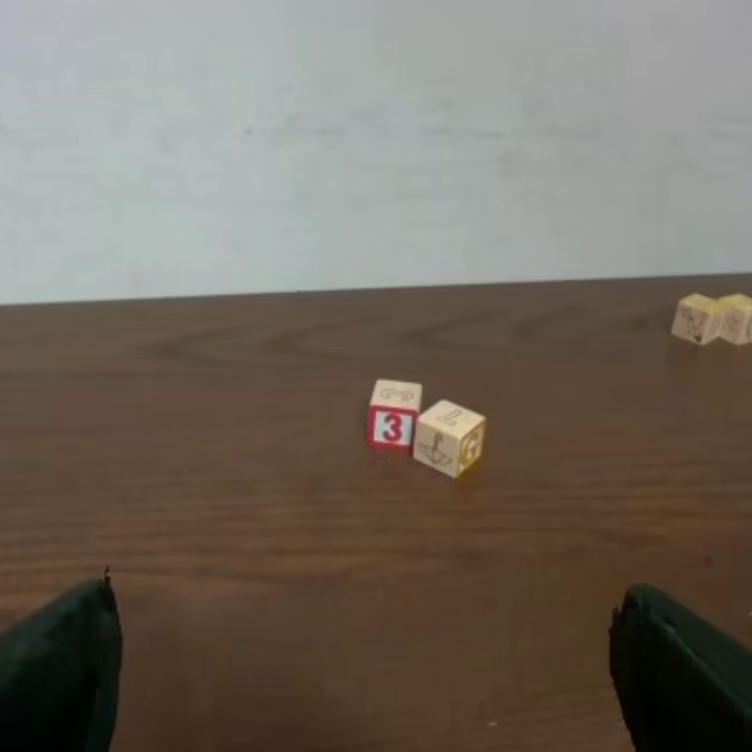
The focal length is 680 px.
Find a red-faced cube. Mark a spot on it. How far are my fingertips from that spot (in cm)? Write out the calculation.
Where the fingertips would meet: at (362, 617), depth ≈ 9.5 cm
Red-faced cube: at (393, 408), depth ≈ 40.4 cm
Ahead = object depth - fingertip depth = 40.4 - 9.5 = 30.9 cm
Right of the fingertips ≈ 1.6 cm
Down from the fingertips ≈ -1.5 cm
Straight-line distance = √(ahead² + right² + down²) = √(30.9² + 1.6² + (-1.5)²) = 31.0 cm
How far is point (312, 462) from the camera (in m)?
0.403
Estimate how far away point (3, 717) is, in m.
0.068
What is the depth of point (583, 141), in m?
0.605
